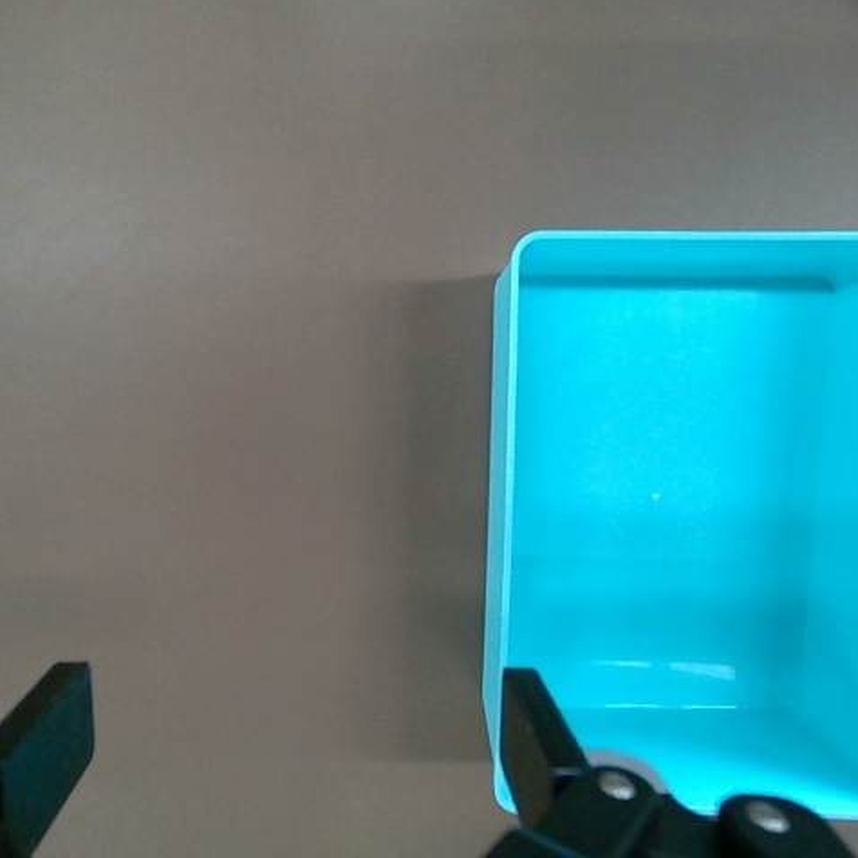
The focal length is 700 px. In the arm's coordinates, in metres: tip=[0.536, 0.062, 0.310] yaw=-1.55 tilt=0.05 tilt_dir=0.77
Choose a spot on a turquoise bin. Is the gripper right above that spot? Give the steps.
Turquoise bin: pixel (708, 438)
Going straight down, the gripper lands at: (345, 481)
Offset right in the image: about 0.244 m
Offset up in the image: about 0.026 m
Image right, in the arm's axes = (cos(yaw), sin(yaw)) = (cos(-1.55), sin(-1.55)) = (0.021, -1.000)
Image up, in the arm's axes = (-sin(yaw), cos(yaw)) = (1.000, 0.021)
Move = offset right * image right + offset up * image up = 0.244 * (0.021, -1.000) + 0.026 * (1.000, 0.021) = (0.031, -0.243) m
Target = tip + move = (0.536, 0.062) + (0.031, -0.243) = (0.567, -0.181) m
Length of the move = sqrt(0.031^2 + (-0.243)^2) = 0.245 m
Lined up (within 0.02 m)? 0.245 >= 0.02, so no
